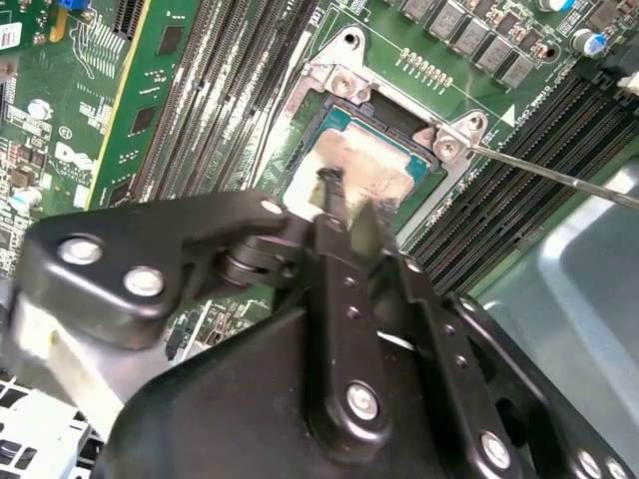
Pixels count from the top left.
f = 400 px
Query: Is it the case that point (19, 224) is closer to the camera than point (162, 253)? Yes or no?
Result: no
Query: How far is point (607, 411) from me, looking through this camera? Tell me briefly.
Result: About 12.6 cm from the camera.
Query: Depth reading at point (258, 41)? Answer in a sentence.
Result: I'd estimate 13.6 cm.
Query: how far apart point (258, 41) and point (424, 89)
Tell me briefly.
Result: Roughly 6.2 cm.
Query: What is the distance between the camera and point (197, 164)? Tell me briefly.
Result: Roughly 16.2 cm.
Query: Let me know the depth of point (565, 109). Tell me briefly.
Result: 14.3 cm from the camera.
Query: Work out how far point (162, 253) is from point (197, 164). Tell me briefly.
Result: Just about 9.6 cm.
